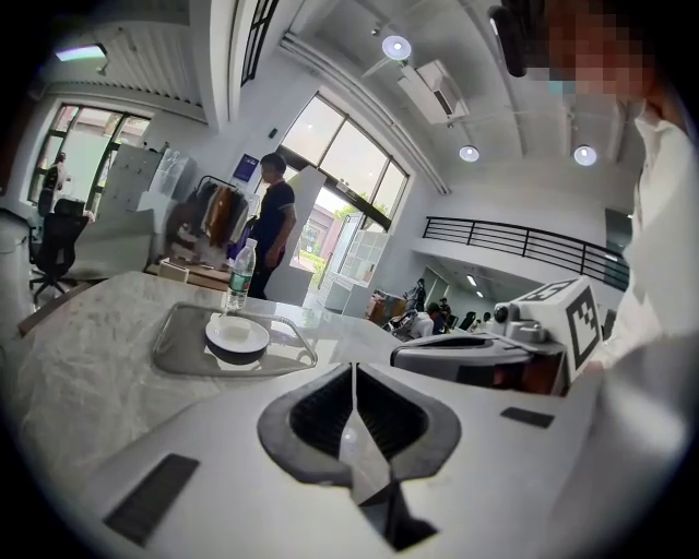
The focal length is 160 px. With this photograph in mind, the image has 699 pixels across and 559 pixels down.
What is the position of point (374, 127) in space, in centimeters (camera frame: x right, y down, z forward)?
(57.5, -384.2, 324.9)

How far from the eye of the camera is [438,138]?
3.824 m

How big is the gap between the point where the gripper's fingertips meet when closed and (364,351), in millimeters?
519

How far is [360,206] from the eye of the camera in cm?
398.6

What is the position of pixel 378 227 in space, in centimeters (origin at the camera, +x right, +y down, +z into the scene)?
(78.4, -149.4, 459.0)

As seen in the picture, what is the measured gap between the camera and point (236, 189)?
2125 millimetres

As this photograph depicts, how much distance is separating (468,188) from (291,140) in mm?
5236

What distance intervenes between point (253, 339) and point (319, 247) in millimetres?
3885

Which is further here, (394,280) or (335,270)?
(394,280)

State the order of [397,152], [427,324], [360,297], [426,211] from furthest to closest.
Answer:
[426,211] > [397,152] > [360,297] > [427,324]

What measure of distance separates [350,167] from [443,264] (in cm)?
480.3

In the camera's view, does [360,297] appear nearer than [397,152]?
Yes

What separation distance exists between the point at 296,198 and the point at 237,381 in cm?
187.5

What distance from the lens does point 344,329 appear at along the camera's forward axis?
715 mm

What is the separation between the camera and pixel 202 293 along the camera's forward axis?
1.466 feet

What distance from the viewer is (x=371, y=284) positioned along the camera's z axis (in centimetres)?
319.7

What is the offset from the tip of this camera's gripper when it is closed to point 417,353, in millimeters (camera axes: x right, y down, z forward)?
(45, 6, 11)

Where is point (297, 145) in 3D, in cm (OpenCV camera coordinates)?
(-112.3, -280.7, 280.2)

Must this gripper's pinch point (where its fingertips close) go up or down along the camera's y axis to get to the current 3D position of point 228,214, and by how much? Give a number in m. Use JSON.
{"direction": "up", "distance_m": 1.046}

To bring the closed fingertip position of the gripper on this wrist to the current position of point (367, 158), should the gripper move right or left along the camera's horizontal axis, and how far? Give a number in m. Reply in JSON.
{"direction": "right", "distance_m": 0.424}

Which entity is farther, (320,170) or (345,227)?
(345,227)

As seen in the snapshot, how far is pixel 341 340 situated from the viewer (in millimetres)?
594

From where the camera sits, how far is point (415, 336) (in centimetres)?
218.7

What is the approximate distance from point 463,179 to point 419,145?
1.883 metres

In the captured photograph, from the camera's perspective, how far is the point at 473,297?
20.770ft

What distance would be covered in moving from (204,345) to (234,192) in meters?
2.807

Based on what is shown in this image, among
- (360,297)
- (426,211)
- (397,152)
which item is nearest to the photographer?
(360,297)
